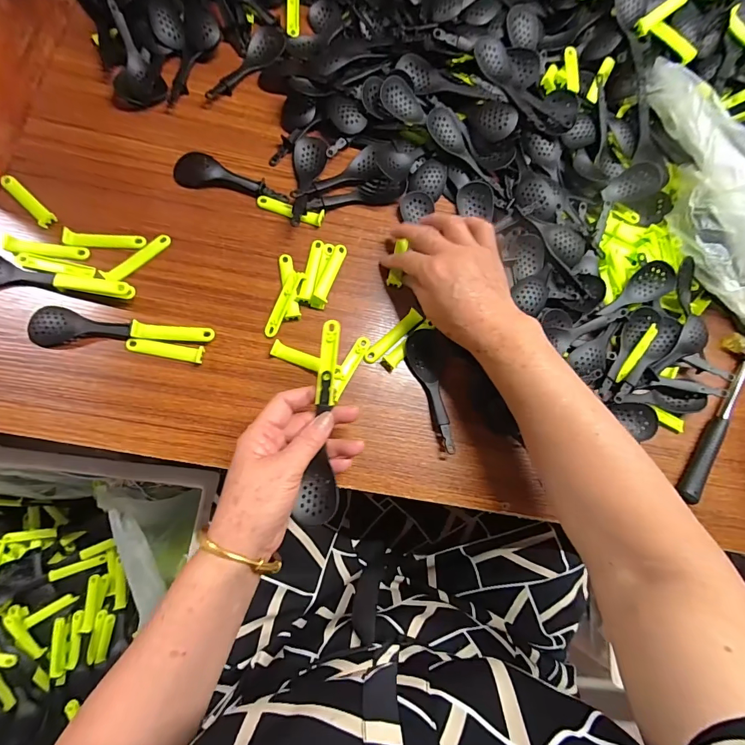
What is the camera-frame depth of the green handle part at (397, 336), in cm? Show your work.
Edge pixels: (365, 362), (419, 313)
True span across the view ≈ 7.8 cm
Span in the image = √((419 − 365)² + (362 − 313)²) = 73 px
Focal length ≈ 400 px
Distance from the camera = focal length × true span ÷ span in the image = 400 × 7.8 ÷ 73 = 42.7 cm
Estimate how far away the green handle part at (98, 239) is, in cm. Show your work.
Edge pixels: (61, 236), (145, 245)
True span across the view ≈ 8.9 cm
Span in the image = √((145 − 61)² + (245 − 236)²) = 84 px
Distance from the camera = focal length × true span ÷ span in the image = 400 × 8.9 ÷ 84 = 42.4 cm
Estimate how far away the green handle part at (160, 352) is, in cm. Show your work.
Edge pixels: (125, 346), (202, 356)
True span across the view ≈ 7.8 cm
Span in the image = √((202 − 125)² + (356 − 346)²) = 78 px
Distance from the camera = focal length × true span ÷ span in the image = 400 × 7.8 ÷ 78 = 40.0 cm
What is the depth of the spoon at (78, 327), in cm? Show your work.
Edge pixels: (27, 328), (213, 330)
True span across the view ≈ 18.4 cm
Span in the image = √((213 − 27)² + (330 − 328)²) = 186 px
Distance from the camera = focal length × true span ÷ span in the image = 400 × 18.4 ÷ 186 = 39.6 cm
